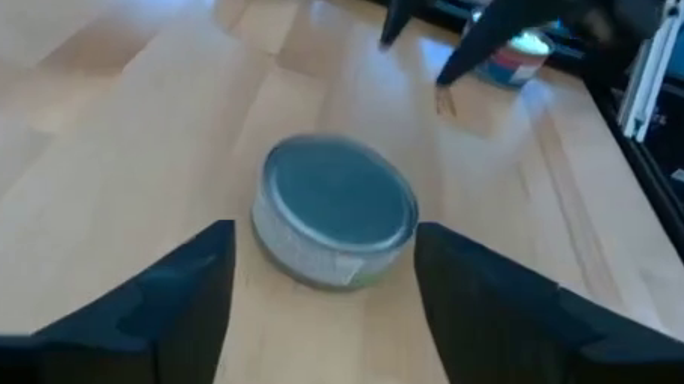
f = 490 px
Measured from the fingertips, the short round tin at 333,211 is 14 cm away.
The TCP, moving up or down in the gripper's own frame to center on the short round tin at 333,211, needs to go 5 cm down.
